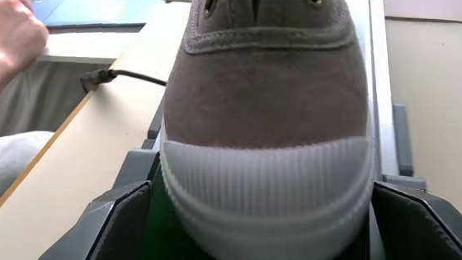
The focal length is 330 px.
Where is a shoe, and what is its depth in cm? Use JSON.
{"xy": [268, 147], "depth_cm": 7.7}
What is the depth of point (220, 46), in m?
0.077
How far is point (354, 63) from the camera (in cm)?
8.1
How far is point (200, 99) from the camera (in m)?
0.081
